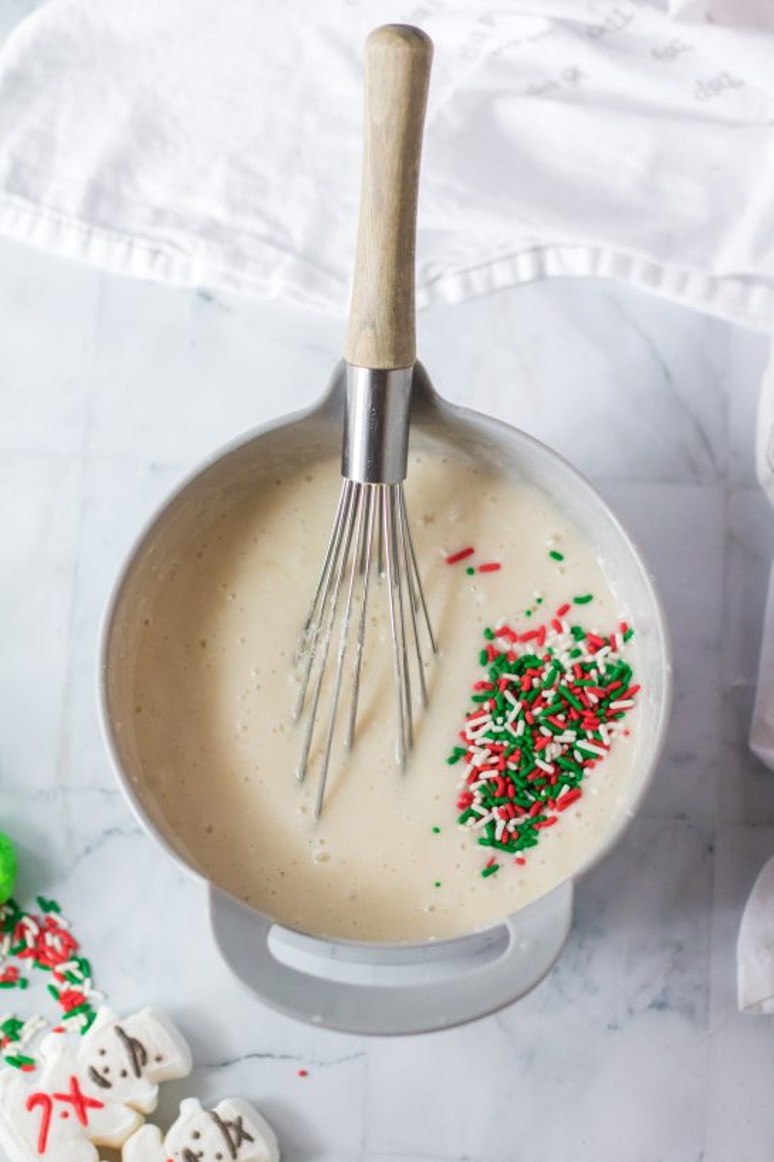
<question>What gripper opening do I need for the pile of sprinkles at (538, 728)?</question>
<answer>1.9 inches</answer>
<question>Estimate the physical length of the whisk from the picture.</question>
<answer>9.9 inches</answer>
<question>Next: overall length of the pile of sprinkles at (538, 728).</question>
<answer>4.0 inches</answer>
<question>how far the whisk at (375, 422) from the pile of sprinkles at (538, 728)</question>
<answer>4.9 inches</answer>
